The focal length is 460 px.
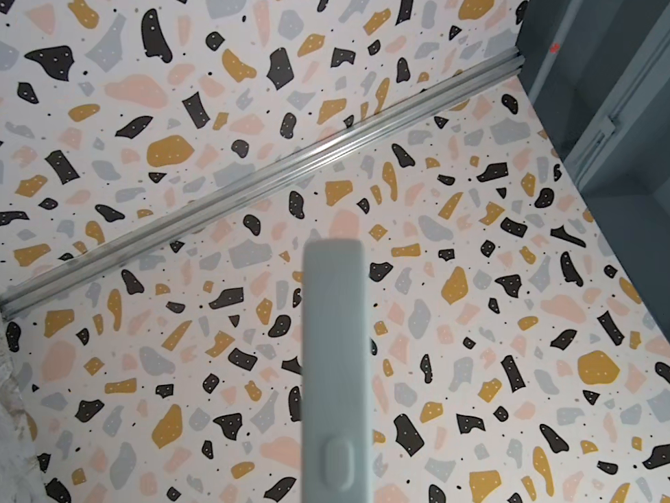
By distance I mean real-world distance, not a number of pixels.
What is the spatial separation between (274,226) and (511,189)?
411 millimetres

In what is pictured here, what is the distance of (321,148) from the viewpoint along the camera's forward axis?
0.808 meters

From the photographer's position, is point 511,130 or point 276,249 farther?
point 511,130

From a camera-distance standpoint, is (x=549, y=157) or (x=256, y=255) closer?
(x=256, y=255)

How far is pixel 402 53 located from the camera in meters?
0.745

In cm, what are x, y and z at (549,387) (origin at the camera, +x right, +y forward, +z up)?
(33.7, 70.5, -20.3)

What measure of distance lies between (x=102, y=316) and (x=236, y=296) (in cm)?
21.8

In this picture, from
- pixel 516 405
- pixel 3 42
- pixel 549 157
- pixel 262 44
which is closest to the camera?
pixel 3 42

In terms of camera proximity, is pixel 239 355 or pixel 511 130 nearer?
pixel 239 355

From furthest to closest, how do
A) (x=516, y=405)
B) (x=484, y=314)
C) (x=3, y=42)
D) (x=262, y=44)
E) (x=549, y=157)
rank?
(x=549, y=157)
(x=484, y=314)
(x=516, y=405)
(x=262, y=44)
(x=3, y=42)

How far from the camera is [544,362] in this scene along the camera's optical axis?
2.362 feet

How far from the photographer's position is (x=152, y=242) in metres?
0.770

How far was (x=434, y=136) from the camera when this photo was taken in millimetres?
848

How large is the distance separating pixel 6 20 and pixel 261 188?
0.394m

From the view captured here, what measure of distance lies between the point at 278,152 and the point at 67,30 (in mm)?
342

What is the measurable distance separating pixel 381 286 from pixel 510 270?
21.7 cm

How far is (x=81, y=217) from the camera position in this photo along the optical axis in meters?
0.689

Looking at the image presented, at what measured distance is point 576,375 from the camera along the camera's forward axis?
714 millimetres

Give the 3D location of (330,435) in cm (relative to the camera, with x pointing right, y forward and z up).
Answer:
(-0.1, 6.3, -2.5)

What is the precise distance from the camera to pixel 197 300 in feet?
2.457

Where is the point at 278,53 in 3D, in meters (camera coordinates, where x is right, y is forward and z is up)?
(-0.073, 0.640, 0.231)

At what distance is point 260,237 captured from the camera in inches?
31.01

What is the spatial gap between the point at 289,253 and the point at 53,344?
40.1 centimetres
